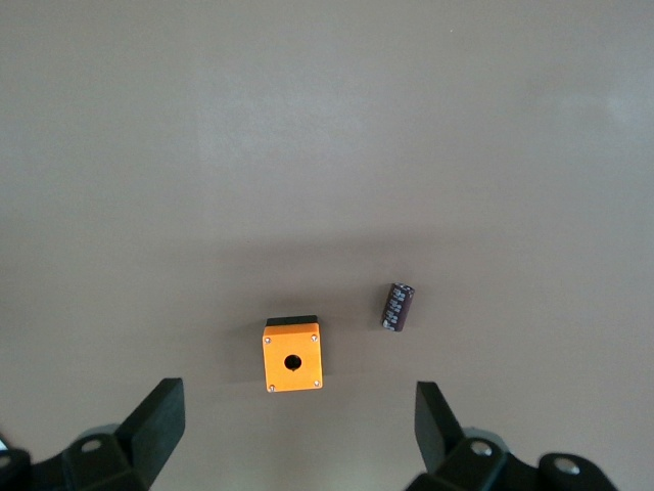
Do you need to move left to be aligned with the orange cube? (yes/no)
Answer:
Yes
Looking down from my wrist, is the small dark cylinder off to my left? (yes/no)
Answer:
No
how far ahead along the gripper direction is the small dark cylinder
I need it in cm. No need to be exact. Use a full sentence.
Answer:
Measured along the approach axis, the fingertips are short of the small dark cylinder by 37 cm.
how far away is the orange cube from the camera in this shot
I need it in cm. No need to be exact. Use a full sentence.
Answer:
In camera coordinates, the orange cube has a depth of 52 cm.
